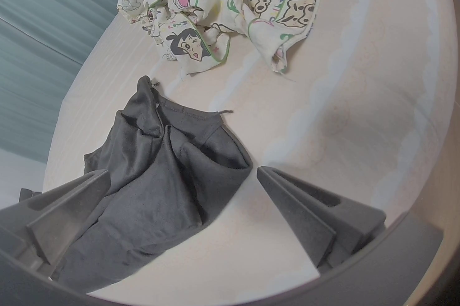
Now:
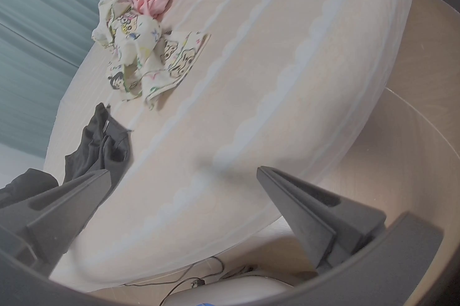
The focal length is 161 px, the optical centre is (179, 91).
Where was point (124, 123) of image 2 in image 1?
[197, 105]
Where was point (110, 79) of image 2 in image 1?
[173, 39]
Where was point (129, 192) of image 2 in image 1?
[255, 222]
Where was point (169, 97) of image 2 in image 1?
[296, 55]
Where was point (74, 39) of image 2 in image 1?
[77, 35]
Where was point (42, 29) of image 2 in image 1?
[43, 24]
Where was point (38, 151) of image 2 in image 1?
[38, 156]
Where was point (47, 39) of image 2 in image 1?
[49, 34]
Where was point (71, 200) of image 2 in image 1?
on the gripper
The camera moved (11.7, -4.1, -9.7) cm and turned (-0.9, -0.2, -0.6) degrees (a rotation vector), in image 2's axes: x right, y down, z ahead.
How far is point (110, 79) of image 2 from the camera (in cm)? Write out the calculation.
In image 1: (173, 39)
Lens distortion: small
Corrected for the turn = (173, 39) rotated by (0.9, 0.2, 0.6) degrees = (174, 36)
Disparity in x = 174 - 110 = 64 px
Pixels from centre = 174 - 179 = -5 px
Depth = (focal length · move right - pixels from centre · move ahead) / disparity = (161 · 11.7 - (-5) · (-9.7)) / 64 = (1883.7 - 48.5) / 64 = 1835.2 / 64 = 28.7 cm
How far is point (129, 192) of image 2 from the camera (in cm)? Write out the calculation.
In image 1: (255, 222)
Lens distortion: too large to triangulate
Depth ≈ 18.5 cm
